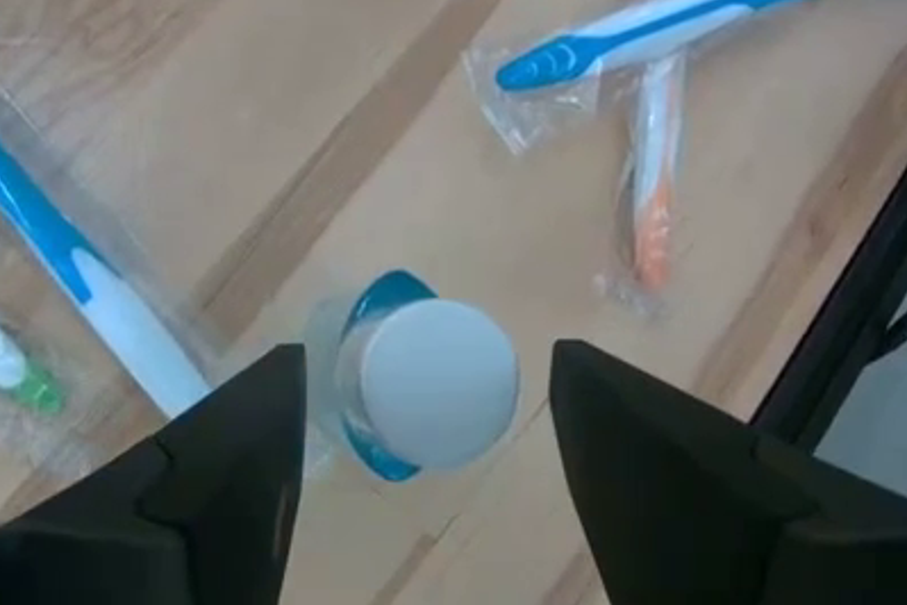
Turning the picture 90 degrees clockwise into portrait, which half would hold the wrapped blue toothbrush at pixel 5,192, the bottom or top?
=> top
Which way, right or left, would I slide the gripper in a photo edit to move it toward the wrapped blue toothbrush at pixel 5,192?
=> left
